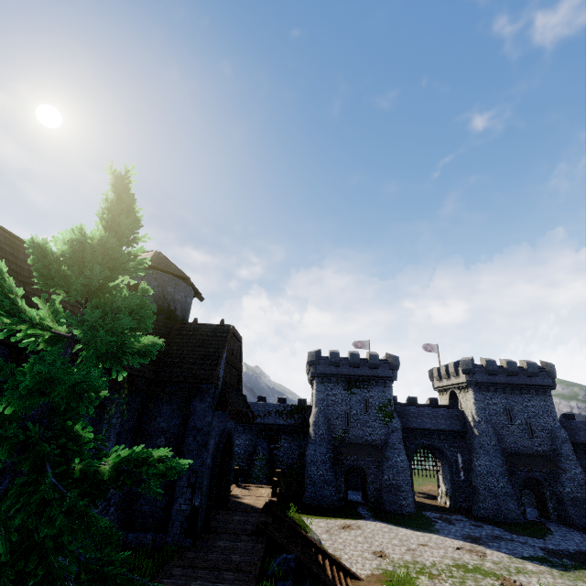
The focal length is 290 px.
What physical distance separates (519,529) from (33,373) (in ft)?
138

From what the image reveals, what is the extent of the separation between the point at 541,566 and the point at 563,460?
1900cm

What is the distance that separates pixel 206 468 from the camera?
1220 centimetres

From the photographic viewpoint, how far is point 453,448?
37594 millimetres

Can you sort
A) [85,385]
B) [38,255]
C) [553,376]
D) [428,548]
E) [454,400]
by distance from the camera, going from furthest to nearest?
[454,400] → [553,376] → [428,548] → [38,255] → [85,385]

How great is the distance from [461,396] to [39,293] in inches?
1785

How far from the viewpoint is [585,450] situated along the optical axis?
117ft

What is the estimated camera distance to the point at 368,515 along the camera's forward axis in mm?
30172

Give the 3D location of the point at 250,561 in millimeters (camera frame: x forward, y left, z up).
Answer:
(10117, 1470, -9279)

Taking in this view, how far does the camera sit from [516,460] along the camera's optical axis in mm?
33594

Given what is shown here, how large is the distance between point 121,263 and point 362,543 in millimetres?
27192

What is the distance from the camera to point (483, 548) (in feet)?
75.4

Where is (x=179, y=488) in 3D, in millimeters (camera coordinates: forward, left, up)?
(11609, 4517, -7746)

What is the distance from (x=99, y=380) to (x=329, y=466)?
35.7 metres

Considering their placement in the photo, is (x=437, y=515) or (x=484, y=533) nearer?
(x=484, y=533)

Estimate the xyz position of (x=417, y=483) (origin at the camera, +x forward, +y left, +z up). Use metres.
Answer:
(52.75, -22.34, -34.37)

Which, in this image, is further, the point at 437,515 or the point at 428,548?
the point at 437,515

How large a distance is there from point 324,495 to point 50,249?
36.4 metres

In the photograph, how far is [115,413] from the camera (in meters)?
10.6

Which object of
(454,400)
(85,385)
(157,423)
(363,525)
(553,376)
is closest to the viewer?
(85,385)

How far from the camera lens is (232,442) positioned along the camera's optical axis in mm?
16125

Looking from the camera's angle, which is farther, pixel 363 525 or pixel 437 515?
pixel 437 515

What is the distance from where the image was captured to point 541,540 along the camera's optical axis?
26.1 m
